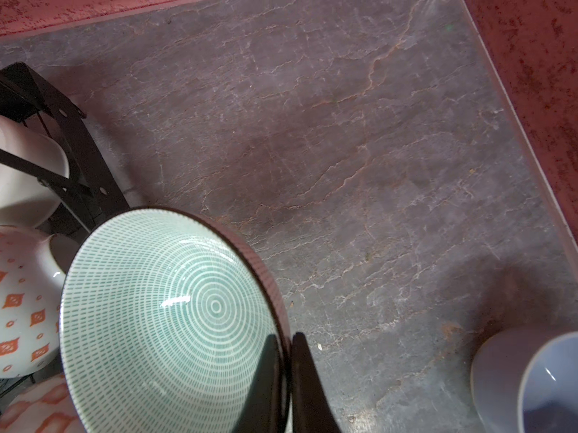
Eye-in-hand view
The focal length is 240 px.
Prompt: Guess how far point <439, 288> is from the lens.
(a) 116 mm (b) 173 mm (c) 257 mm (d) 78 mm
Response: c

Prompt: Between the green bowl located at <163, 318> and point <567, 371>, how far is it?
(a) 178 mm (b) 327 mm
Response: b

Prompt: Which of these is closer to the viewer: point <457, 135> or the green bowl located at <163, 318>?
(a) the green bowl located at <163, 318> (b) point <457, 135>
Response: a

